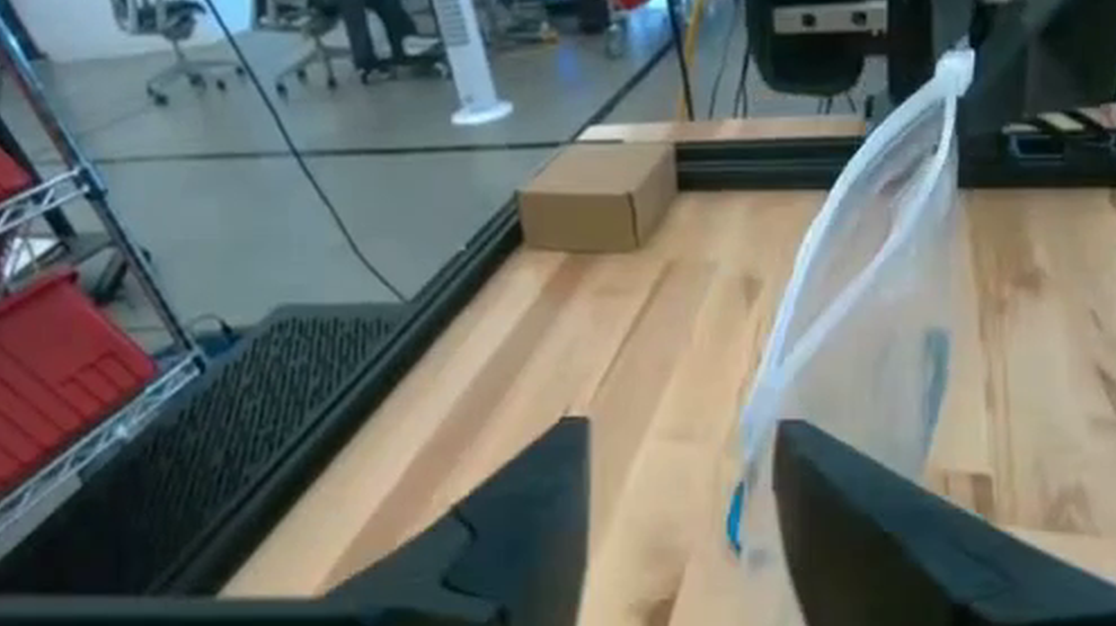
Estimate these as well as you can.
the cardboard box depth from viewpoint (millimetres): 578
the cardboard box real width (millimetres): 128
